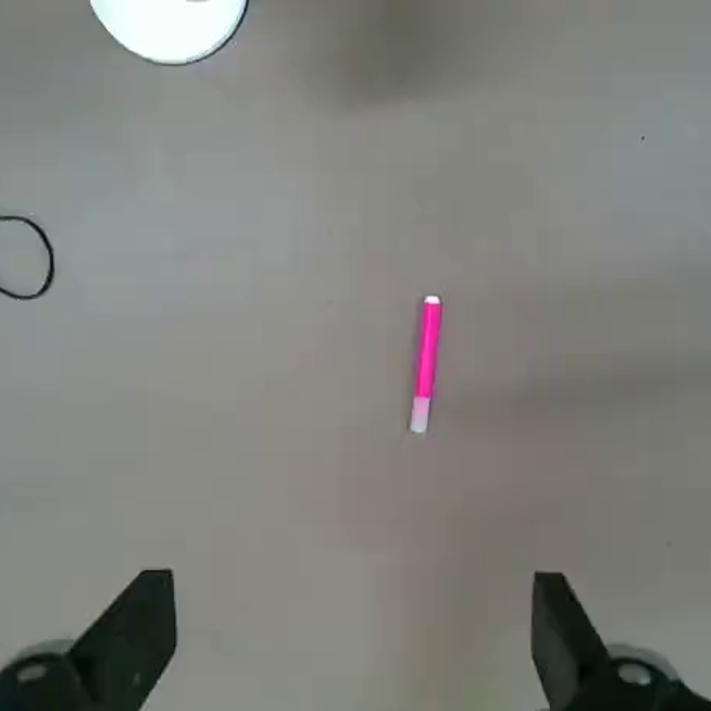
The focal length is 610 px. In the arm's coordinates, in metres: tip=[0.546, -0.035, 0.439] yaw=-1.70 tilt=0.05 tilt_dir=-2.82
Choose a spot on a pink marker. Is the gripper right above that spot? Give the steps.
Pink marker: pixel (434, 306)
Going straight down, the gripper lands at: (378, 359)
Error right in the picture ≈ 0.053 m
Error up in the picture ≈ 0.051 m
Picture right, in the arm's axes = (cos(yaw), sin(yaw)) = (cos(-1.70), sin(-1.70)) = (-0.129, -0.992)
Picture up, in the arm's axes = (-sin(yaw), cos(yaw)) = (0.992, -0.129)
Move = error right · picture right + error up · picture up = 0.053 · (-0.129, -0.992) + 0.051 · (0.992, -0.129) = (0.044, -0.059) m
Goal = tip + move = (0.546, -0.035) + (0.044, -0.059) = (0.590, -0.094) m
Length of the move = √(0.044² + (-0.059)²) = 0.074 m
Lined up (within 0.02 m)? 0.074 ≥ 0.02, so no
